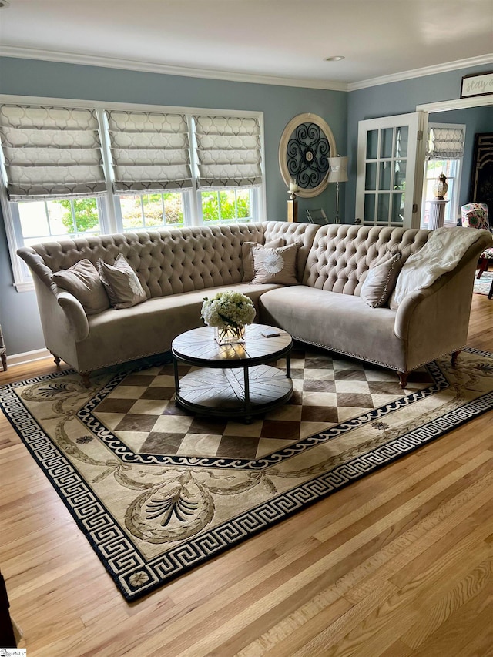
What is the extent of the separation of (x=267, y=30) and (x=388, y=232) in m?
1.79

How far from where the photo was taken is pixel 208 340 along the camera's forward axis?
315 cm

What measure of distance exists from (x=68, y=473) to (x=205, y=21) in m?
3.08

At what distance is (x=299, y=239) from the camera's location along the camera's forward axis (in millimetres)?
4688

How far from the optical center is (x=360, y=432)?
2.76 metres

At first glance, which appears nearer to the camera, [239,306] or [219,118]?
[239,306]

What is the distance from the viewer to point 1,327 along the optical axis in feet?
13.7

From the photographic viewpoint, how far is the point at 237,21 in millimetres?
3426

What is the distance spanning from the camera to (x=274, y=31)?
12.1ft

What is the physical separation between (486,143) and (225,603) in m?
8.60

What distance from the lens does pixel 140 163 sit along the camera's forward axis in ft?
15.2

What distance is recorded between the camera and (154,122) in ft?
15.3

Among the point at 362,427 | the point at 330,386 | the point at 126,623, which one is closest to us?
the point at 126,623

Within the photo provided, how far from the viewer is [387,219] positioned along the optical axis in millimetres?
6066

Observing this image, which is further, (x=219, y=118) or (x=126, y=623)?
(x=219, y=118)

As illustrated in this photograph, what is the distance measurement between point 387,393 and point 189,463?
144cm

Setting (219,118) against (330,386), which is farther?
(219,118)

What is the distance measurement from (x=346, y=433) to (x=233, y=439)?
2.09ft

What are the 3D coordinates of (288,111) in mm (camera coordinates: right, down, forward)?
(492, -2544, 5711)

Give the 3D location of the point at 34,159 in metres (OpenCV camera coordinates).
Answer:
(-1.76, -1.40, 4.04)

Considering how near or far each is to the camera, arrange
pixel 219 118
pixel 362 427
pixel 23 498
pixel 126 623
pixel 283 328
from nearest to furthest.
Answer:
1. pixel 126 623
2. pixel 23 498
3. pixel 362 427
4. pixel 283 328
5. pixel 219 118

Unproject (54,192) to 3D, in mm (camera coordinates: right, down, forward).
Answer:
(-1644, -1160, 4172)

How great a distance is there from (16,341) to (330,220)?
412 centimetres
